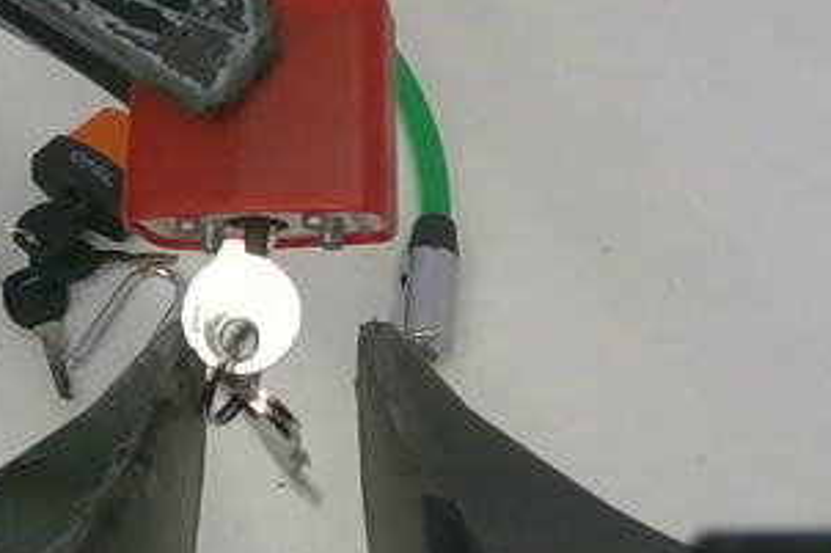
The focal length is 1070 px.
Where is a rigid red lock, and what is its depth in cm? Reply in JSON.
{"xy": [304, 155], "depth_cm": 12.8}
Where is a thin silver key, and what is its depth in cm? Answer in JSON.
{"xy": [34, 301], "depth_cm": 38.0}
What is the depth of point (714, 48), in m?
0.512
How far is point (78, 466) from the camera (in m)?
0.092
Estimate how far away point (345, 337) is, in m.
0.395
